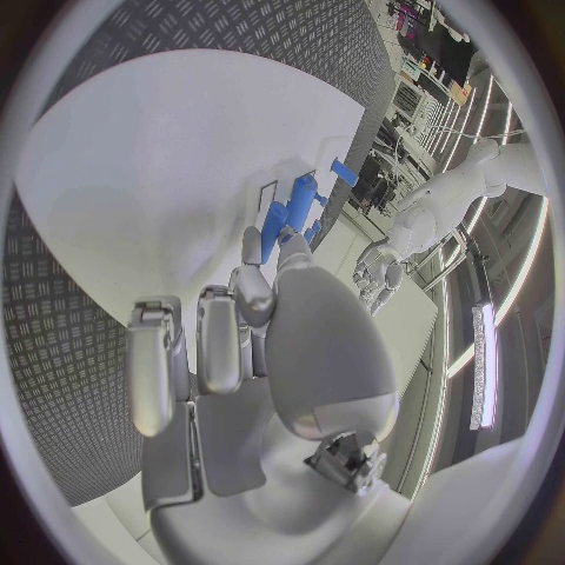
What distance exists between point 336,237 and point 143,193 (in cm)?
129.5

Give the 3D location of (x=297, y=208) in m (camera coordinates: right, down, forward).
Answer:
(0.019, -0.055, 0.141)

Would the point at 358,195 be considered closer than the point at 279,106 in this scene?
No

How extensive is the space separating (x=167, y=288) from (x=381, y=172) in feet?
6.08

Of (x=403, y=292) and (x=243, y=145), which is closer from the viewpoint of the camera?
(x=243, y=145)

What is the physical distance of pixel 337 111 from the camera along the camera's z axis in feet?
0.46

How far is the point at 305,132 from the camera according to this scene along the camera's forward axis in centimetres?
12.3

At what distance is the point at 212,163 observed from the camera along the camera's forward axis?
75mm

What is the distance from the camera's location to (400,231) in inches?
10.78

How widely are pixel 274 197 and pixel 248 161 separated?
35 mm

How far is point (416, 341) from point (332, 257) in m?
0.87

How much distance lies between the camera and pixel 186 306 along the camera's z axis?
126mm

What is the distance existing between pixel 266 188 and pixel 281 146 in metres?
0.04

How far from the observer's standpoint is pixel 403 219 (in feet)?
0.89

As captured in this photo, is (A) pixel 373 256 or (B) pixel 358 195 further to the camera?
(B) pixel 358 195

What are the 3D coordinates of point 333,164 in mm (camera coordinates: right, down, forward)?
(88, -146, 210)

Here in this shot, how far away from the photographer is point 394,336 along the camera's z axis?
3.079 ft

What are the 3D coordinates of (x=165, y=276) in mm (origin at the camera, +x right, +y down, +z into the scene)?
(-73, -3, 89)

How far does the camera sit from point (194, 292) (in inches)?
5.01

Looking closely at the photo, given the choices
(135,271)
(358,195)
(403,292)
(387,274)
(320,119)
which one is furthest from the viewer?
(358,195)

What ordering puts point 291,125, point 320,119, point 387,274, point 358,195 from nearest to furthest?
point 291,125, point 320,119, point 387,274, point 358,195

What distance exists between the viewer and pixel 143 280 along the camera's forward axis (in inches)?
2.92
